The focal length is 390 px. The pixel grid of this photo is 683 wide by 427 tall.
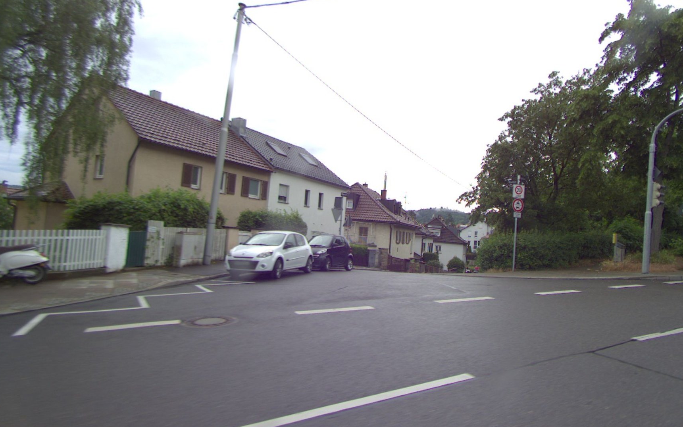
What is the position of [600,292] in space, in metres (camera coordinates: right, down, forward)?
(6.07, 1.78, 8.96)

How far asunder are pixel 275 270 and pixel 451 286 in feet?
17.8

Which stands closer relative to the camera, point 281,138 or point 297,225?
point 297,225

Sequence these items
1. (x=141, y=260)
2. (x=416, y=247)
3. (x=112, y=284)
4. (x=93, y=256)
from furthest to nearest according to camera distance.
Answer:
(x=416, y=247) → (x=141, y=260) → (x=93, y=256) → (x=112, y=284)

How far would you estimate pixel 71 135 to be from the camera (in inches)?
503

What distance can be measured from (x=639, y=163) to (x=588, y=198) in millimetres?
3743

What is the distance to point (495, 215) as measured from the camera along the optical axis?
23329 millimetres

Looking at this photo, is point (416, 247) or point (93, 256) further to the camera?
point (416, 247)

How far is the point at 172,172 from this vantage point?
1819cm

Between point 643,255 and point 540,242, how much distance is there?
4059mm

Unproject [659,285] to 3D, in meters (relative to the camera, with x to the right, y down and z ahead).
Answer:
(8.55, 1.86, 10.22)

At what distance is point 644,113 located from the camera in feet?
50.0

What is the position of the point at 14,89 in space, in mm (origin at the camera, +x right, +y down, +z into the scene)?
(-7614, -2790, 9375)

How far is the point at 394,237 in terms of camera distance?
36.5 m

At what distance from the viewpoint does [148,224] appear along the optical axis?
1221 centimetres

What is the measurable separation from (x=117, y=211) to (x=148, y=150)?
16.4 feet

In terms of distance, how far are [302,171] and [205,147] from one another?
7.52 m

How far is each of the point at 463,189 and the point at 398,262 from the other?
8.77 meters

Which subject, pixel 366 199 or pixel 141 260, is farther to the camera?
pixel 366 199

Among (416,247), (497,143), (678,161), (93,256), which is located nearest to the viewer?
(93,256)

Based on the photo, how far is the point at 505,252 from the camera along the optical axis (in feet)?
58.5

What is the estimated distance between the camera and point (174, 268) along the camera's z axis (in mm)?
12737

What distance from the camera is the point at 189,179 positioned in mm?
18973
